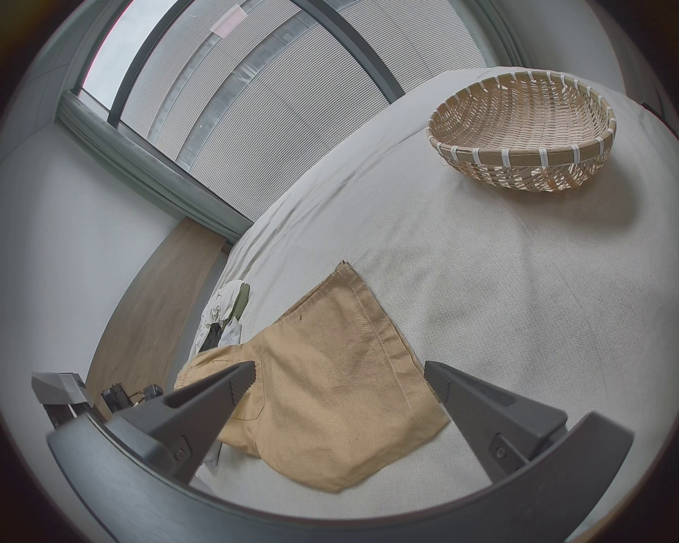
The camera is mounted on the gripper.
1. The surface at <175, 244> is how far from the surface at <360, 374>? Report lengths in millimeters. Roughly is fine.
1419
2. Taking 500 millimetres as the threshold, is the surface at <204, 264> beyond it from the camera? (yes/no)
Yes
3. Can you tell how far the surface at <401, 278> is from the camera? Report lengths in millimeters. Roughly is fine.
216
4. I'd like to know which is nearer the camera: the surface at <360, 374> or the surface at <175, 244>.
surface at <360, 374>
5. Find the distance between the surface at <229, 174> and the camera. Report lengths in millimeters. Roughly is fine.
1084
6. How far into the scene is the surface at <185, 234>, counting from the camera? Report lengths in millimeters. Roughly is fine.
1074
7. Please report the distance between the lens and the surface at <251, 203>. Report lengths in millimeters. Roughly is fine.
1241
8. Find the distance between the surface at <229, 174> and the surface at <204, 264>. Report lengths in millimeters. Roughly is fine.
658
